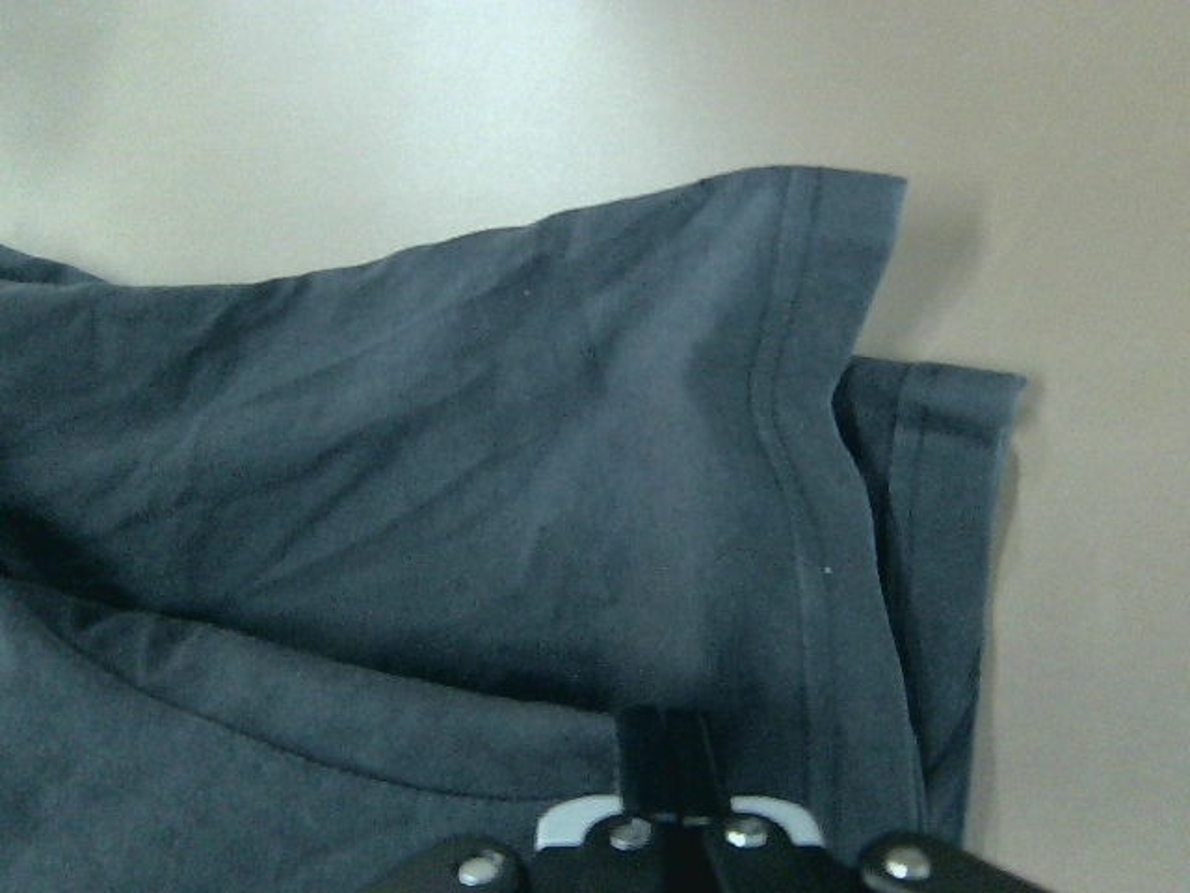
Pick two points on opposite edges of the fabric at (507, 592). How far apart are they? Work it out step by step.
Actual size ≈ 16.3 cm
Endpoints: (486, 234), (523, 846)
Size in pixels = √((523 − 486)² + (846 − 234)²) = 613 px
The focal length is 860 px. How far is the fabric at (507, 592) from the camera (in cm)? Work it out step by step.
Distance = focal length × actual size / size in pixels = 860 × 16.3 / 613 = 22.9 cm
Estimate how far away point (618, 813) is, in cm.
12.7
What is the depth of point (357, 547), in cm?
23.7
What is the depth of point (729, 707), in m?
0.200
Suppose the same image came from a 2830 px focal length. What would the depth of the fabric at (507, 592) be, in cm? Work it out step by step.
Distance = focal length × actual size / size in pixels = 2830 × 16.3 / 613 = 75.3 cm
